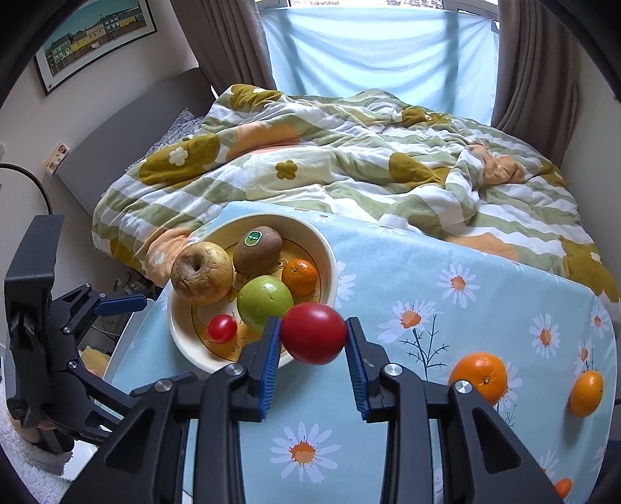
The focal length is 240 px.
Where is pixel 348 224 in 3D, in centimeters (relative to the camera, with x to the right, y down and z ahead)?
(5.0, -5.4, 31.1)

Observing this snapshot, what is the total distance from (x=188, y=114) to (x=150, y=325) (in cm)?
132.2

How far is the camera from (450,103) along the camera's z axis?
3.059 ft

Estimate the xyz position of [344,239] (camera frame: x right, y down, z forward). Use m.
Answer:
(0.042, -0.032, 0.296)

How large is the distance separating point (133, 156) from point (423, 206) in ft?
4.214

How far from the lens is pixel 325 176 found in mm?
640

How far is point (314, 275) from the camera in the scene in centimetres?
23.9

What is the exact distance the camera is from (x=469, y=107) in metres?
0.895

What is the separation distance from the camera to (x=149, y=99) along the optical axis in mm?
825

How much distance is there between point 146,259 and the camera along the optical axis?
25.78 inches

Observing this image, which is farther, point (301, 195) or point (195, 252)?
point (301, 195)

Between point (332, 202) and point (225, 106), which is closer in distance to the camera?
point (332, 202)

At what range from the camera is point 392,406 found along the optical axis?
6.2cm

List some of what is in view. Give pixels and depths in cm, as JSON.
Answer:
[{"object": "cream plate", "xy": [328, 248], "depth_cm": 24.6}, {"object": "rumpled flowered quilt", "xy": [349, 163], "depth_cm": 63.0}]

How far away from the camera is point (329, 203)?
558mm

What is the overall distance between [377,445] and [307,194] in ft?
1.912

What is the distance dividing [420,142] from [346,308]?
0.764m

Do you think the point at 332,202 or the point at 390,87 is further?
the point at 390,87
